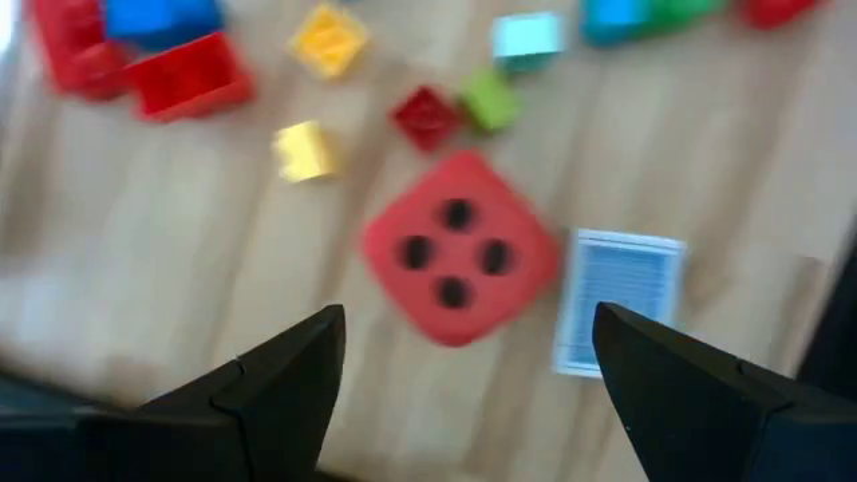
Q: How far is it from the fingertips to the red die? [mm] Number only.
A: 96
